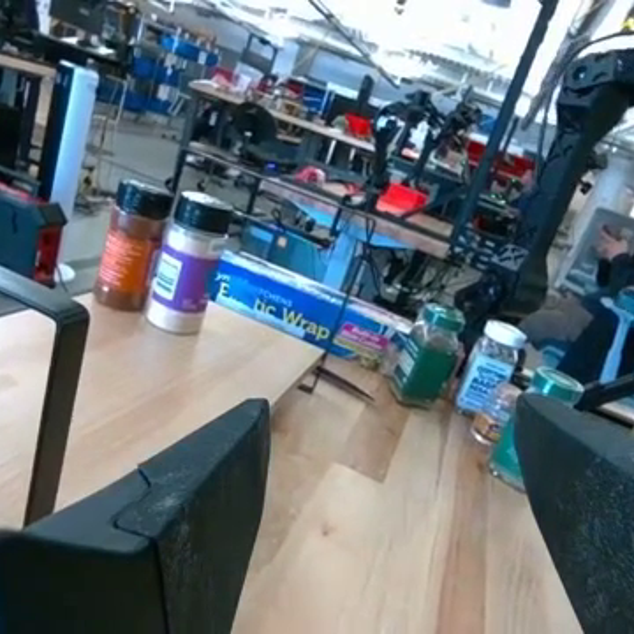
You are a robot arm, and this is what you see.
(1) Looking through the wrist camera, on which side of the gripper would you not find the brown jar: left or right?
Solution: right
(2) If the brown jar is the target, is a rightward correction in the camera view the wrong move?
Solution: yes
